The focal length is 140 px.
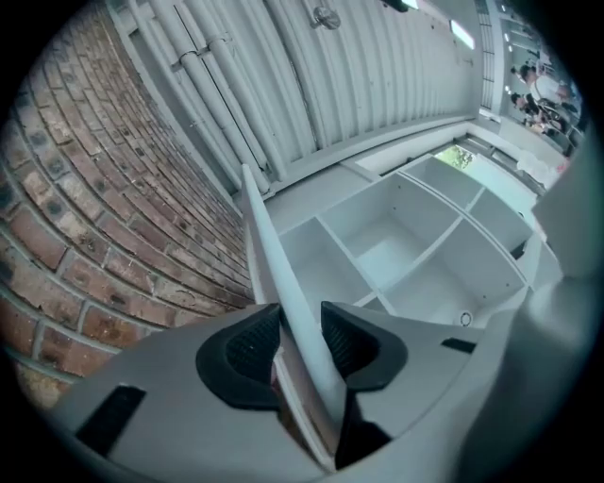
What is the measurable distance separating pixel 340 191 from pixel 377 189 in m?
0.551

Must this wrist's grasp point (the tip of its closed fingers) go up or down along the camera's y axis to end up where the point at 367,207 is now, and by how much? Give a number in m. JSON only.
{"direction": "up", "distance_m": 0.185}

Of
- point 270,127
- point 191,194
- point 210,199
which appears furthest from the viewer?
point 270,127

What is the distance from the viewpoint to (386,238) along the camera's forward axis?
610 mm

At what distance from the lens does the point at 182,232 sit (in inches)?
14.71

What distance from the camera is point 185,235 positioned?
1.255ft

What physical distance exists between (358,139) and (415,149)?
933 mm

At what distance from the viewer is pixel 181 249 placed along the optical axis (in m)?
0.340

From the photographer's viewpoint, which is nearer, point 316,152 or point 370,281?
point 370,281

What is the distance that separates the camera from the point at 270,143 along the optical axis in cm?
76.8

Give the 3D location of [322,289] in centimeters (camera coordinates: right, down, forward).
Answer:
(8.7, 21.0, 55.4)

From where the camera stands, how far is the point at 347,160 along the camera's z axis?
1.261m

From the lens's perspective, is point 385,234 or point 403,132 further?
point 403,132

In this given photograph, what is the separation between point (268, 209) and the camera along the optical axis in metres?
1.181

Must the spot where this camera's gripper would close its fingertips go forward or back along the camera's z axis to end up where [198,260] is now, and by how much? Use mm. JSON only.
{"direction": "forward", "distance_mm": 283}

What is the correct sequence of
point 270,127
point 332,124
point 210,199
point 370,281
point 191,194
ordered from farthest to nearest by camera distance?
1. point 332,124
2. point 270,127
3. point 210,199
4. point 191,194
5. point 370,281

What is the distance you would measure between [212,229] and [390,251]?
2.613 feet

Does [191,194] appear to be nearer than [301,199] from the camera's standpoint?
Yes

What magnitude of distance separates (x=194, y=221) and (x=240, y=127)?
0.883 meters

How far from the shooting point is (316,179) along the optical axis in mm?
1243

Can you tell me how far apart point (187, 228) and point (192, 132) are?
2.753 feet

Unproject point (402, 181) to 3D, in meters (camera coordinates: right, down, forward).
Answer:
(0.418, -0.231, 0.491)

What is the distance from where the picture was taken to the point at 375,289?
0.970 ft

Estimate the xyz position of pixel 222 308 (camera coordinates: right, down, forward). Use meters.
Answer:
(-0.244, 0.223, 0.382)

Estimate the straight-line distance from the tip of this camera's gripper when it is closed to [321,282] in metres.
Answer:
0.486

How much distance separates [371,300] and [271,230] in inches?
11.26

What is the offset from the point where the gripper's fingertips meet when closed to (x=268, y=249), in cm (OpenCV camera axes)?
(-3.5, -4.3, 0.7)
